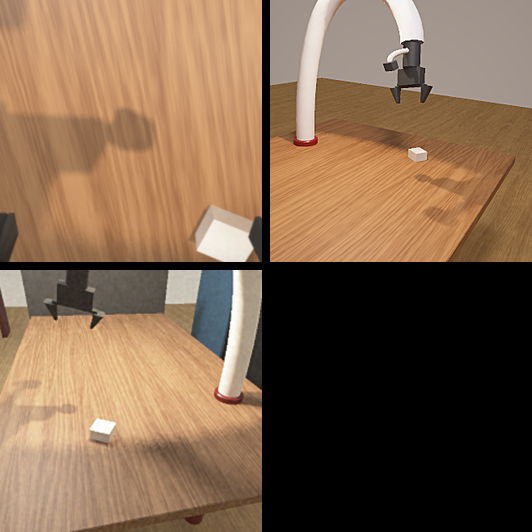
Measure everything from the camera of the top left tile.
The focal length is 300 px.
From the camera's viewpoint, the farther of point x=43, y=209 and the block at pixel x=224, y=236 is point x=43, y=209.
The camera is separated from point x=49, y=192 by 15.4 in.
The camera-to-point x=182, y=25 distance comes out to 12.1 in.
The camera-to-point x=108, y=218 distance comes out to 15.4 in.
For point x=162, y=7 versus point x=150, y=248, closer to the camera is point x=162, y=7.
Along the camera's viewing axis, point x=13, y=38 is 13.1 in out.
